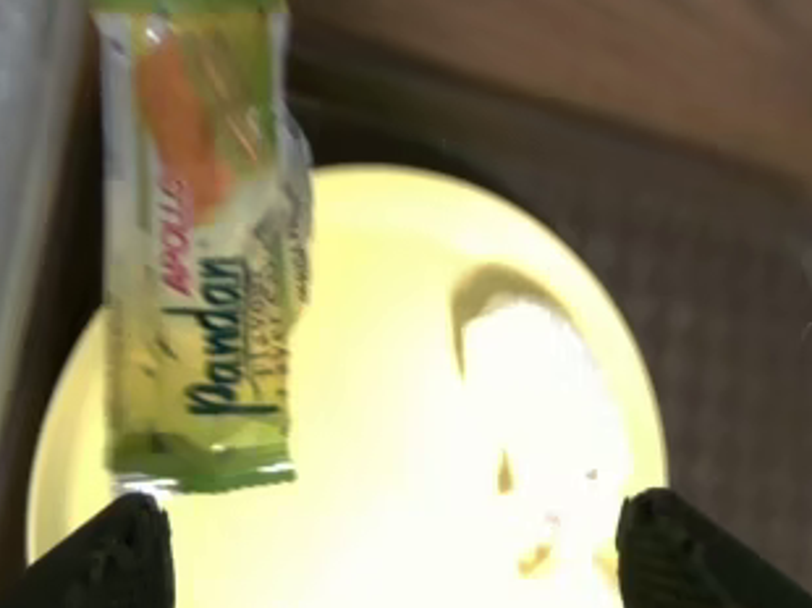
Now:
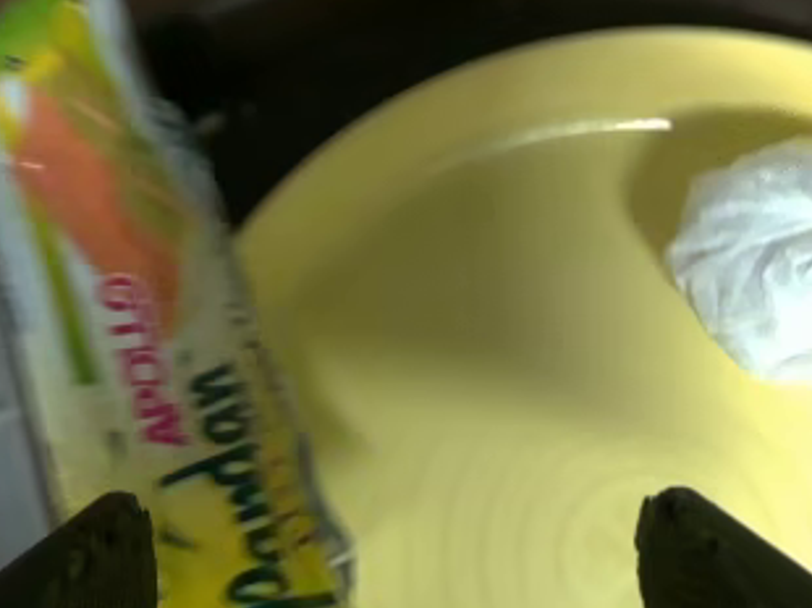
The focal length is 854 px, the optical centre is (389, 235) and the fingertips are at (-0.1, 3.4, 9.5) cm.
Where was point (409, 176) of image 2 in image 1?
[358, 214]
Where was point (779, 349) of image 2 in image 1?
[492, 406]
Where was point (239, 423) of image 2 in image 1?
[232, 295]
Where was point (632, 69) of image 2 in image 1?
[495, 224]
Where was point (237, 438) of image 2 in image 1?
[225, 304]
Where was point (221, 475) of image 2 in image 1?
[206, 322]
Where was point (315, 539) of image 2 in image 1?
[271, 373]
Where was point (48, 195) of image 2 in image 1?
[149, 102]
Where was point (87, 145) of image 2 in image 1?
[193, 89]
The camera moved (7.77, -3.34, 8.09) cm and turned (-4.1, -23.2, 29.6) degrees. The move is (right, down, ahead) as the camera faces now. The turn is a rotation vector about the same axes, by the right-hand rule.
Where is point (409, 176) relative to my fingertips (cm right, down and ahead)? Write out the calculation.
Match in image 1: (358, 214)
Lens distortion: small
Corrected for the turn = (358, 214) rotated by (4.1, 23.2, -29.6) degrees = (679, 78)
Disparity in x = 679 − 409 = 270 px
Pixels from centre = 679 − 389 = 290 px
Depth = (focal length × move right − pixels from centre × move ahead) ÷ disparity = (854 × 7.77 − 290 × 8.09) ÷ 270 = (6635.58 − 2346.1) ÷ 270 = 4289.48 ÷ 270 = 15.9 cm
Right of the camera = (x − centre x) × depth ÷ focal length = (409 − 389) × 15.9 ÷ 854 = 0.4 cm
Down from the camera = (y − centre y) × depth ÷ focal length = (176 − 235) × 15.9 ÷ 854 = -1.1 cm
From the fingertips = (right, down, depth) − fingertips = (0.4, -1.1, 15.9) − (-0.1, 3.4, 9.5) = (0.5, -4.5, 6.4) cm
If I closed now, would that point be between the fingertips? no
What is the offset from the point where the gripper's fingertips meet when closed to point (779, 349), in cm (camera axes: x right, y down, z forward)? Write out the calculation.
Match in image 1: (492, 406)
Lens distortion: small
Corrected for the turn = (492, 406) rotated by (4.1, 23.2, -29.6) degrees = (935, 186)
Disparity in y = 186 − 349 = -163 px
Pixels from centre = 186 − 235 = -49 px
Depth = (focal length × move down − pixels from centre × move ahead) ÷ disparity = (854 × (-3.34) − (-49) × 8.09) ÷ (-163) = (-2852.36 − (-396.41)) ÷ (-163) = -2455.95 ÷ (-163) = 15.1 cm
Right of the camera = (x − centre x) × depth ÷ focal length = (779 − 389) × 15.1 ÷ 854 = 6.9 cm
Down from the camera = (y − centre y) × depth ÷ focal length = (349 − 235) × 15.1 ÷ 854 = 2.0 cm
From the fingertips = (right, down, depth) − fingertips = (6.9, 2.0, 15.1) − (-0.1, 3.4, 9.5) = (7.0, -1.4, 5.6) cm
If I closed now, would that point be between the fingertips? no
